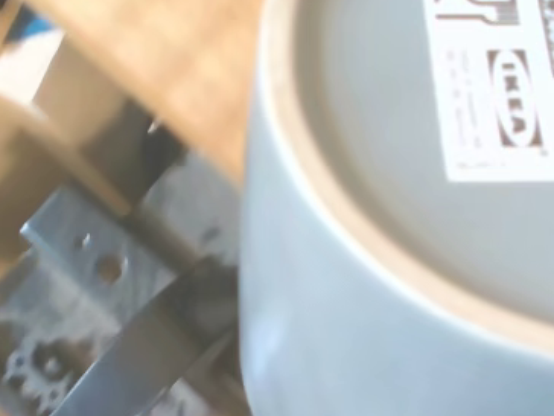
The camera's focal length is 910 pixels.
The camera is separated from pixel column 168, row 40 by 21.1 cm.
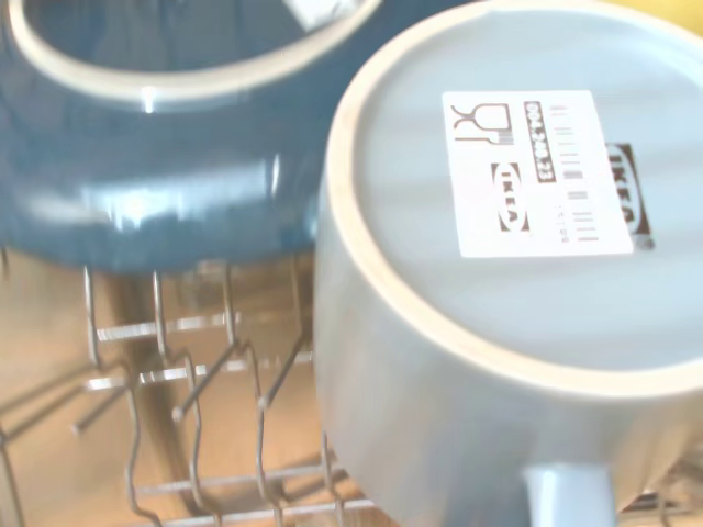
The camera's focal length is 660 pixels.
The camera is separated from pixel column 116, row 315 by 38.1 cm.
